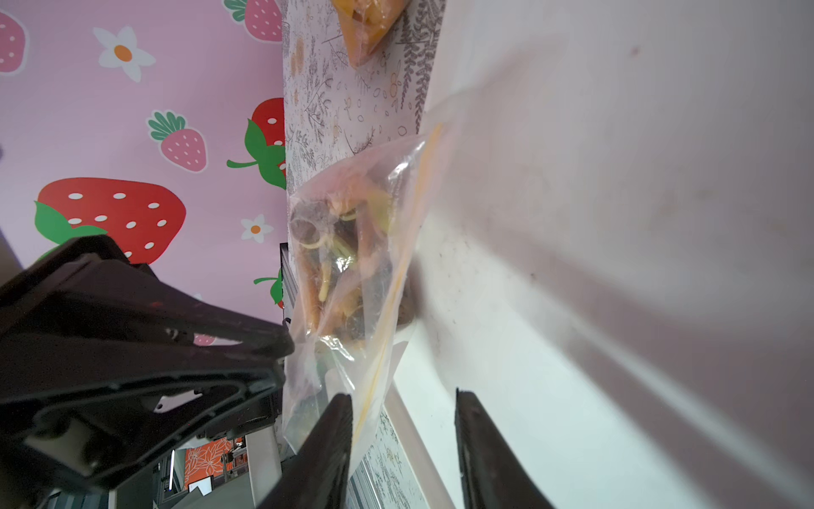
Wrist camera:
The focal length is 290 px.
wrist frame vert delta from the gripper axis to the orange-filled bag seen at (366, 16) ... up: 0.125 m
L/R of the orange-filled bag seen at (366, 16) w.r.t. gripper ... left
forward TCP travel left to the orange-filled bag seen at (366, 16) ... 0.135 m
